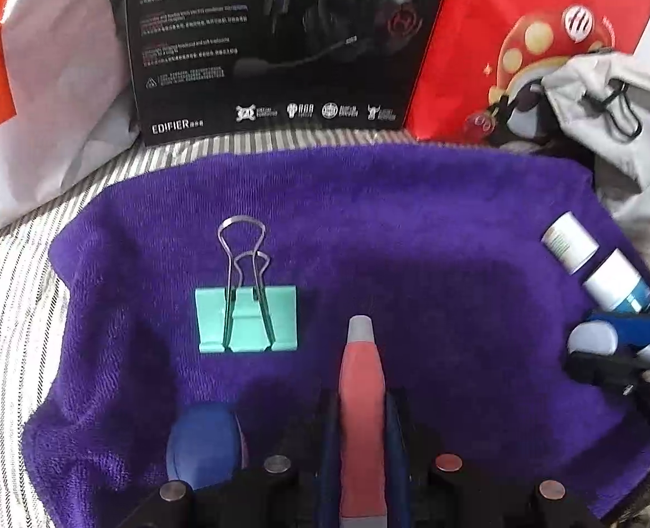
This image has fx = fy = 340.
Estimate the distance from the camera to point [528, 237]. (in millimeters) Leave out the unit.
201
Estimate the distance from the camera to point [96, 440]. (in millimeters) Leave out the unit.
79
Estimate the distance from the camera to point [272, 496]. (in millimeters) Leave out the unit.
62
Estimate the distance from the camera to point [597, 448]. (in millimeters) Leave out the unit.
114
Estimate the distance from the camera to point [504, 101]. (in millimeters) Leave out the unit.
229
Estimate the distance from the camera to point [219, 245]. (in millimeters) Leave out the unit.
165
Give me the depth of point [448, 255]. (in millimeters) Leave out the unit.
181
